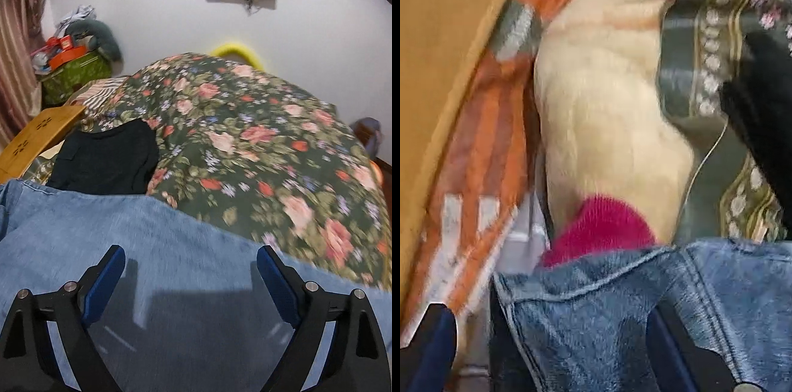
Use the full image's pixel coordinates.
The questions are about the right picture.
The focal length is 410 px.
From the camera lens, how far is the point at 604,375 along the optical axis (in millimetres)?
115

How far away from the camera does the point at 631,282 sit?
0.471ft

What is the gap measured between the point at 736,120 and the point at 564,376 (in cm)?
20.7

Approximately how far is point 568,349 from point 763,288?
0.081 meters

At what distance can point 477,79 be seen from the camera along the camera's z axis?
0.983 ft

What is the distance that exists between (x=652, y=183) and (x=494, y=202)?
0.365 ft

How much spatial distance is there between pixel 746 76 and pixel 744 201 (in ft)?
0.340

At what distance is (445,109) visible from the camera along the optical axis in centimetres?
23.5

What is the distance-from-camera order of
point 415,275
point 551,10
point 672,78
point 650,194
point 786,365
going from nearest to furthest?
point 786,365 < point 650,194 < point 415,275 < point 672,78 < point 551,10

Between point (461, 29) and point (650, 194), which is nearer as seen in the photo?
point (650, 194)

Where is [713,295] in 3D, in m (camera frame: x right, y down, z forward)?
(0.043, 0.035, 0.141)

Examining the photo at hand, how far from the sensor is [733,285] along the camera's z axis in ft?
0.481

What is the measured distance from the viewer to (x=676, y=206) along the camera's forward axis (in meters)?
0.180

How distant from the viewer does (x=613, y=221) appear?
0.586 ft

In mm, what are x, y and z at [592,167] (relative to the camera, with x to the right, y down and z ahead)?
(-1, -14, 197)

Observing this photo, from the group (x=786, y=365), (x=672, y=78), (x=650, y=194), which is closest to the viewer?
(x=786, y=365)

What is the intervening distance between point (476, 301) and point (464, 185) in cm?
7.5

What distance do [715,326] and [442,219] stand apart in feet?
0.583

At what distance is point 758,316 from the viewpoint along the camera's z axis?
0.468 feet

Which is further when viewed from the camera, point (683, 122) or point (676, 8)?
point (676, 8)

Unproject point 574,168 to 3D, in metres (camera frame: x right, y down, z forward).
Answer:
(-0.010, -0.014, 0.202)

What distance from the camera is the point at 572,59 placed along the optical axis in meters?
0.269

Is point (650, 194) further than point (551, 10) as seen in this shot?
No
